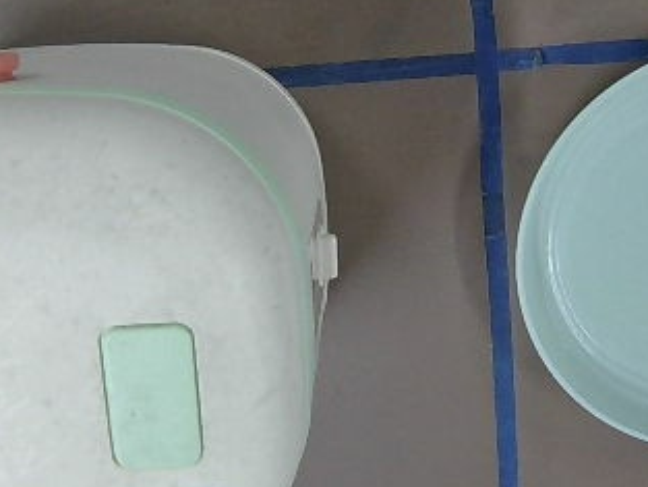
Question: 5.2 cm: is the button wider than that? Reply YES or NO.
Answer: NO

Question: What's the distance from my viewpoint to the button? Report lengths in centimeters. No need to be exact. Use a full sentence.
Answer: Relative to the camera, the button sits at a depth of 27 cm.

